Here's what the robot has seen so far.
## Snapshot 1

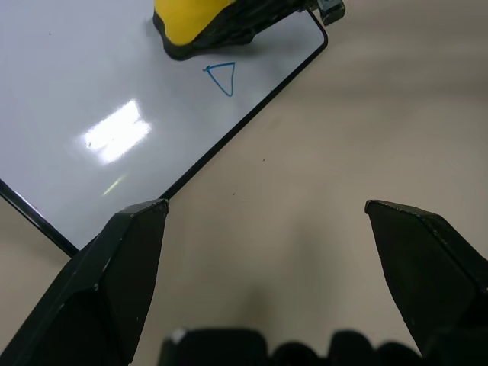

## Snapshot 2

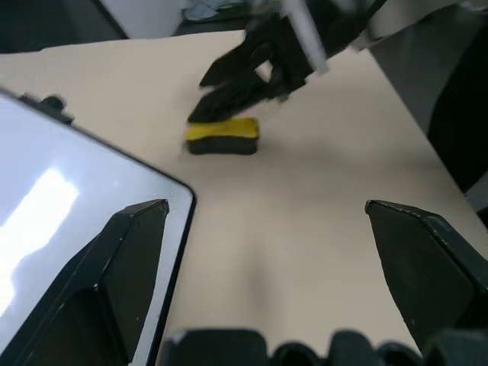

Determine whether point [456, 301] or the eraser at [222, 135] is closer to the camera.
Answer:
point [456, 301]
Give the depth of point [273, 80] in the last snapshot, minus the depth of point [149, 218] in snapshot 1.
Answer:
15.5cm
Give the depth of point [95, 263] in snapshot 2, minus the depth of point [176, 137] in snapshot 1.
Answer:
-12.7cm
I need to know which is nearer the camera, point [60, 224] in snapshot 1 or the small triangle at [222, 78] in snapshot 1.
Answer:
point [60, 224] in snapshot 1
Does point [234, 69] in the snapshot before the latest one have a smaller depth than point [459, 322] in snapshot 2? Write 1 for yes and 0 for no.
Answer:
0
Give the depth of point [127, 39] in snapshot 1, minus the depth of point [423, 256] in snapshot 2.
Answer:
11.3cm
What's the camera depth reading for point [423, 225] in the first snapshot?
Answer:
7.3cm
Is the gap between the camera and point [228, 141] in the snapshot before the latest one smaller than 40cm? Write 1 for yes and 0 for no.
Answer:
1
